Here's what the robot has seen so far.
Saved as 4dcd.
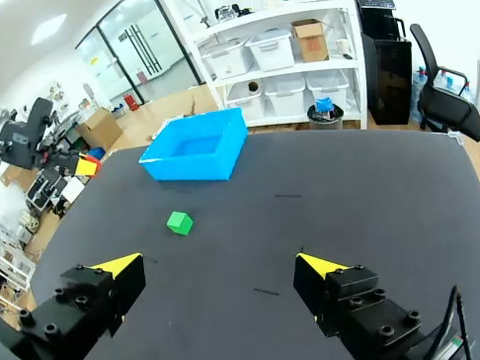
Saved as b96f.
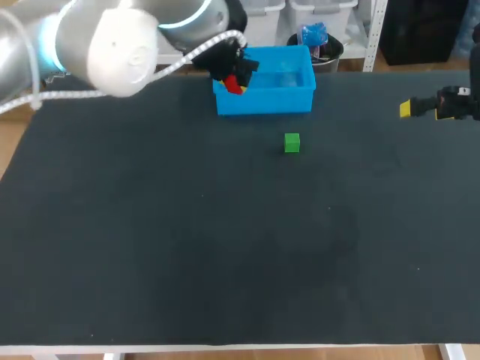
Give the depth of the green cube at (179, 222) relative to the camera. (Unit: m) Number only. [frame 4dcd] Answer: 0.352
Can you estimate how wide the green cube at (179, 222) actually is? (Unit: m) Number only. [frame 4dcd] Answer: 0.044
